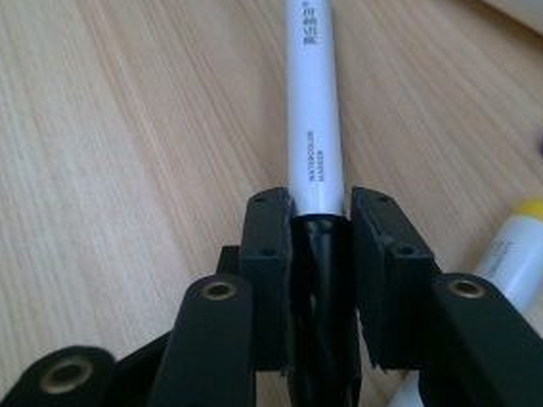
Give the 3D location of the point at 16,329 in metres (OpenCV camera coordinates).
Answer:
(-0.068, 0.034, 0.112)

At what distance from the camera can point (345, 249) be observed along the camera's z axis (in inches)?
3.65

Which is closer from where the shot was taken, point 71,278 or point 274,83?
point 71,278

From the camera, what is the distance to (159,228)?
4.76 inches

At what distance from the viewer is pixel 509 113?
5.19 inches

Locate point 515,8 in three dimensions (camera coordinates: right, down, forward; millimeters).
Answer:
(77, -62, 127)

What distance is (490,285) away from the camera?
0.070 meters

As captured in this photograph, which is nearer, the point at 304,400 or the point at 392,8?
the point at 304,400

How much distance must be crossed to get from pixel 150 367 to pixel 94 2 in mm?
136

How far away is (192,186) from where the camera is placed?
0.410ft

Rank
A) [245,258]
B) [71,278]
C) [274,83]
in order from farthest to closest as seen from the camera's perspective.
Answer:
[274,83], [71,278], [245,258]

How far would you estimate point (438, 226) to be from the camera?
120 millimetres

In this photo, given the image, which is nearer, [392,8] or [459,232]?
[459,232]

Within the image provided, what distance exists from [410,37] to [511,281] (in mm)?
88

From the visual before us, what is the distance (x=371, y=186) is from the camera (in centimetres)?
12.4

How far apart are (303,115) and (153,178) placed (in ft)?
0.168

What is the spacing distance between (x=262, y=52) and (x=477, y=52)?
0.074 metres

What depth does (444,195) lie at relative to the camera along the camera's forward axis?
0.123 metres

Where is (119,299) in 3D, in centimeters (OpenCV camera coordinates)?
(-4.1, 2.6, 11.5)

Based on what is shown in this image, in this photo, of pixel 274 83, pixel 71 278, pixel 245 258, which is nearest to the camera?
pixel 245 258

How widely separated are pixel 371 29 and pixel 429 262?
101 mm

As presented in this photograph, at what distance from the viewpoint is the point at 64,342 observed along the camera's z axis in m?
0.111
